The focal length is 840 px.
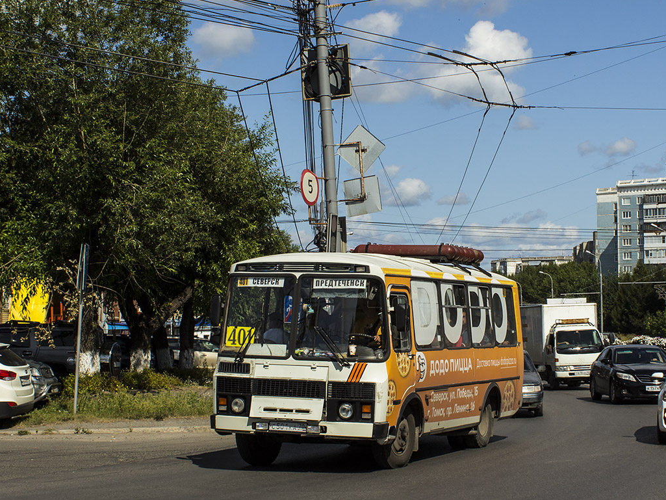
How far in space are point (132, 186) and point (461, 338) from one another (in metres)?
8.23

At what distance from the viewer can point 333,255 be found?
10.8m

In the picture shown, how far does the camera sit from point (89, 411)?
53.5 feet

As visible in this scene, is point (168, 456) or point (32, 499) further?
point (168, 456)

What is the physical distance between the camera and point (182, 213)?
18344 millimetres

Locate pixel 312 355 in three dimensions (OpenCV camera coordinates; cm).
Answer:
(-24, 125, 1000)

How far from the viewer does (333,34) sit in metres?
15.6

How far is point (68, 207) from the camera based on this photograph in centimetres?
1709

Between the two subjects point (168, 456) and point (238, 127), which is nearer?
point (168, 456)

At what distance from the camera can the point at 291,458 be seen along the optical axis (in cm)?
1194

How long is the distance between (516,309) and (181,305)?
13.6 meters

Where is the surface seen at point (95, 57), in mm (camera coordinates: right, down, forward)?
(-5022, -4075, 17938)

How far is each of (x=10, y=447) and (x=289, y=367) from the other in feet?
17.8

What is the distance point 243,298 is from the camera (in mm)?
10690

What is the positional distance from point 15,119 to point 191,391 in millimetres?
7413

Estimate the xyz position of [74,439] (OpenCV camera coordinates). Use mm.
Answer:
(-4258, 3126, 13955)

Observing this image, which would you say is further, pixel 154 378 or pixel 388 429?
pixel 154 378

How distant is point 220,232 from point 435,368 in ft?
42.5

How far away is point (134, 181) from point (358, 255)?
28.1 feet

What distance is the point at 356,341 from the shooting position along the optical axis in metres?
10.0

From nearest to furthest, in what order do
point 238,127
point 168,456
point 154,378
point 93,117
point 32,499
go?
1. point 32,499
2. point 168,456
3. point 93,117
4. point 154,378
5. point 238,127

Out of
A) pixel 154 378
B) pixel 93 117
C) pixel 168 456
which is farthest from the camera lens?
pixel 154 378

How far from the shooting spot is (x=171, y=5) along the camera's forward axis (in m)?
20.1
